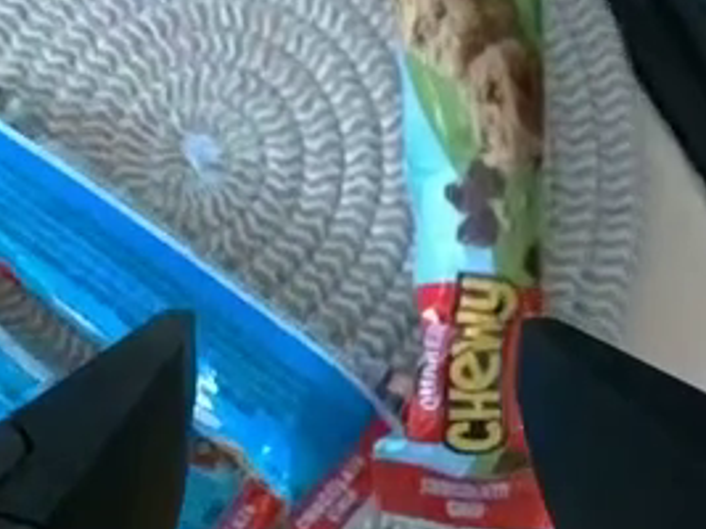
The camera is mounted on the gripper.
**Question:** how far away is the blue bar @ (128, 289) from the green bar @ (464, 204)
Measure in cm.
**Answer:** 7.4 cm

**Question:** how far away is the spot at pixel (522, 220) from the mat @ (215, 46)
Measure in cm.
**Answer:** 8.7 cm

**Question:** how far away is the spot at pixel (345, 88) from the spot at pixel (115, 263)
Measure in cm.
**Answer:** 6.9 cm

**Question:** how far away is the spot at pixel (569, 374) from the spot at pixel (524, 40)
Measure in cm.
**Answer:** 11.3 cm

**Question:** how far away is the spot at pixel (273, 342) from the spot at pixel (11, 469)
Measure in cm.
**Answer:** 11.7 cm

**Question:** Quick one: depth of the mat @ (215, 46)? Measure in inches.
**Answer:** 8.1 in

